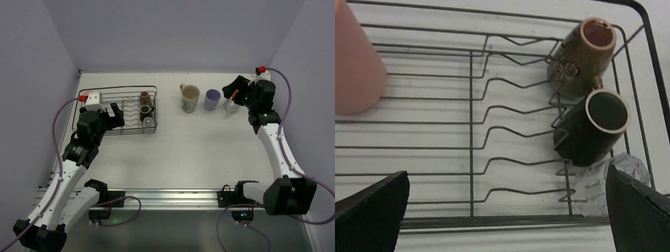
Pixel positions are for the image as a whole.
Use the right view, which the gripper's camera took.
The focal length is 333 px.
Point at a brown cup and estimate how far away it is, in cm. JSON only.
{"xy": [583, 53], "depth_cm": 35.2}
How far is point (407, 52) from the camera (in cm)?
42.3
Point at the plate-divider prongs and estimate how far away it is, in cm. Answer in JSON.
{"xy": [523, 111], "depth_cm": 42.6}
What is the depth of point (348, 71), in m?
0.307
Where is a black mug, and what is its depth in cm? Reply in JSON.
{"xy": [592, 127], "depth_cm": 32.1}
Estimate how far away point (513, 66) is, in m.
0.449
